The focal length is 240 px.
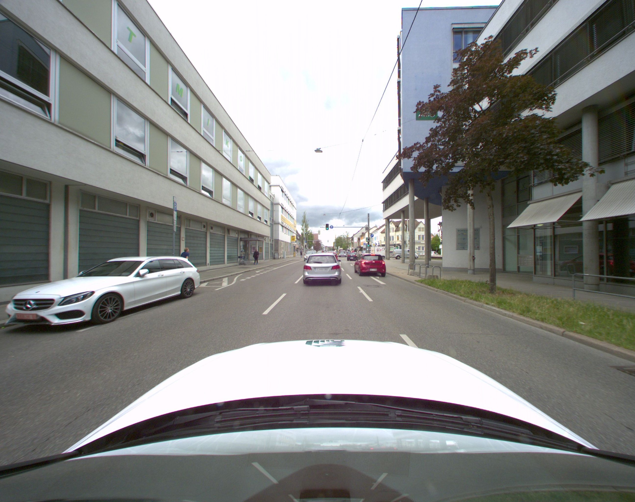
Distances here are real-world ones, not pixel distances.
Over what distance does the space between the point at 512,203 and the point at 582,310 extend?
1643 centimetres

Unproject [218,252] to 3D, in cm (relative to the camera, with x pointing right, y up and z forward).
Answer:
(-916, -28, 2095)

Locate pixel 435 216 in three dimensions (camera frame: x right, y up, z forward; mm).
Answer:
(17849, 5111, 37304)

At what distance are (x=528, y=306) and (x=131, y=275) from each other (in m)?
10.3

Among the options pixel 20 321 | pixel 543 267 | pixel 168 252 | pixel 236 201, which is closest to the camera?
pixel 20 321

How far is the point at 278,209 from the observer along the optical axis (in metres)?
43.0

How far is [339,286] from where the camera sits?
10.6 m

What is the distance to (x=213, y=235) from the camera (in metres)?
19.9

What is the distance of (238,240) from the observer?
25655 mm

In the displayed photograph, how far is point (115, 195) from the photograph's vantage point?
32.7 ft

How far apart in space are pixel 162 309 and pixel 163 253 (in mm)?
8926

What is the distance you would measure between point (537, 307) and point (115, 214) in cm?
1580

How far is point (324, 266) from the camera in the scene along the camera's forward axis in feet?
34.0

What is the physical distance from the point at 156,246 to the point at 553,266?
66.7 ft

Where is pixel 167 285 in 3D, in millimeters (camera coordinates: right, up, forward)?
(-4702, -1069, 7252)

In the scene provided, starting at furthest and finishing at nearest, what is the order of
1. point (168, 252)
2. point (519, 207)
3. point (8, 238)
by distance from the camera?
point (519, 207) → point (168, 252) → point (8, 238)

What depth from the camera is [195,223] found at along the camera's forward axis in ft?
56.8

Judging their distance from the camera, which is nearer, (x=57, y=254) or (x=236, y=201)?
(x=57, y=254)

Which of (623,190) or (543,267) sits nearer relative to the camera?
(623,190)

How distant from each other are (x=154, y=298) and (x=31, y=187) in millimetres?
6004

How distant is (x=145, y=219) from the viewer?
40.7 feet

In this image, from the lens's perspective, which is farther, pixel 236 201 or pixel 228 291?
pixel 236 201

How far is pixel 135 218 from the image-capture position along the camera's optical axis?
1179cm
